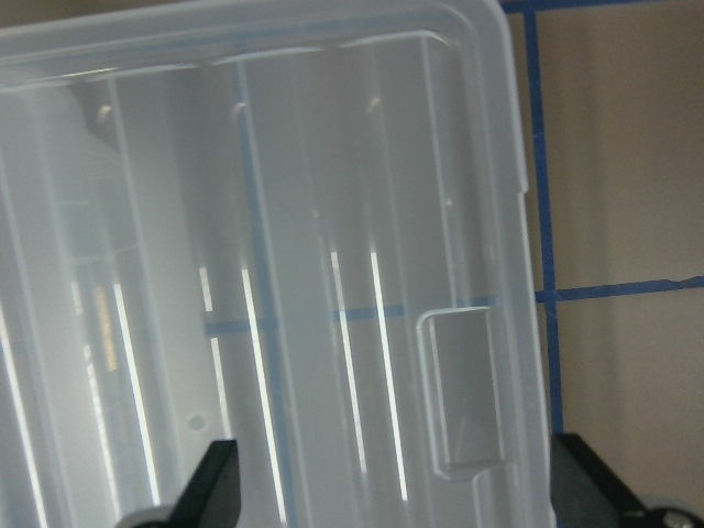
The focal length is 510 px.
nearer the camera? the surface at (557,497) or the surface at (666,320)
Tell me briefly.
The surface at (557,497), I think.
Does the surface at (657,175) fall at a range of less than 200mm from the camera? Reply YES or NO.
NO
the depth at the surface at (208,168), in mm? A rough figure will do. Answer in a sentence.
I'd estimate 422mm.
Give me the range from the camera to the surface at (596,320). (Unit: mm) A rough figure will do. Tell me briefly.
440mm or so.
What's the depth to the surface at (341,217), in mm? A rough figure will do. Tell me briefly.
429mm.
